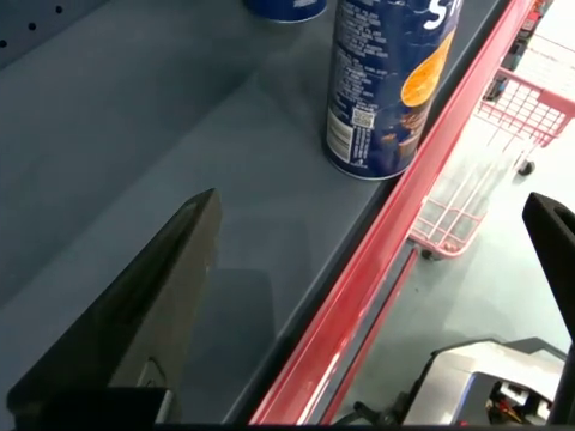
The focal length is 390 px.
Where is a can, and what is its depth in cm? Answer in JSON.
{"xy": [392, 36], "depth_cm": 18.1}
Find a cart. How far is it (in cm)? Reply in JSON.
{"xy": [515, 103], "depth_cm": 73.9}
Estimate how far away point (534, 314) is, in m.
1.237
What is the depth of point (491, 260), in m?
1.307
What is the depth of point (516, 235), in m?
1.359
